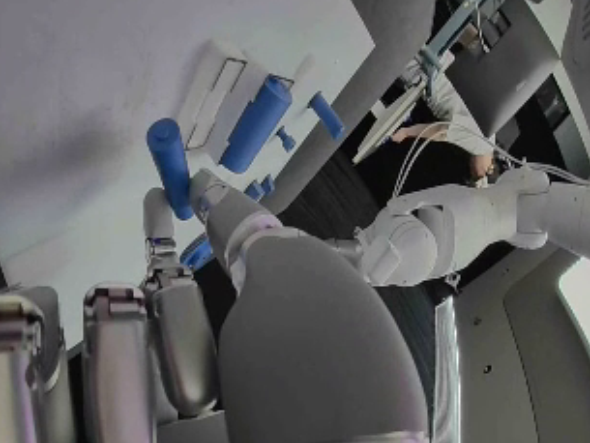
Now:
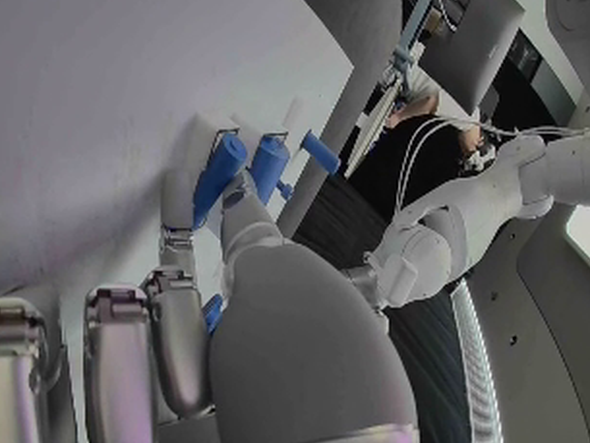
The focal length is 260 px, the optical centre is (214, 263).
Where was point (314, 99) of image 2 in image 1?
[328, 64]
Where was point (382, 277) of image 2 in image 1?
[366, 254]
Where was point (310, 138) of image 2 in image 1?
[320, 100]
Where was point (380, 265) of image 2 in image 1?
[367, 243]
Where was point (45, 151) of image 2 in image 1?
[75, 35]
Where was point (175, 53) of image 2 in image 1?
out of view
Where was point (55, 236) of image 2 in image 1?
[69, 115]
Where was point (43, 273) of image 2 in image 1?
[53, 147]
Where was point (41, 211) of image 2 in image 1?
[62, 88]
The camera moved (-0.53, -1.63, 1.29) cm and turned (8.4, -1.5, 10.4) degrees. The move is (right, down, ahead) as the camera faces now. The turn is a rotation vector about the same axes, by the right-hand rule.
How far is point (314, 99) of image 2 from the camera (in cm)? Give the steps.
Same point in image 1: (328, 64)
Lens distortion: too large to triangulate
Depth ≈ 22.3 cm
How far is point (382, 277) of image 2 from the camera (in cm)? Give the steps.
Same point in image 1: (366, 254)
Lens distortion: too large to triangulate
Depth ≈ 32.6 cm
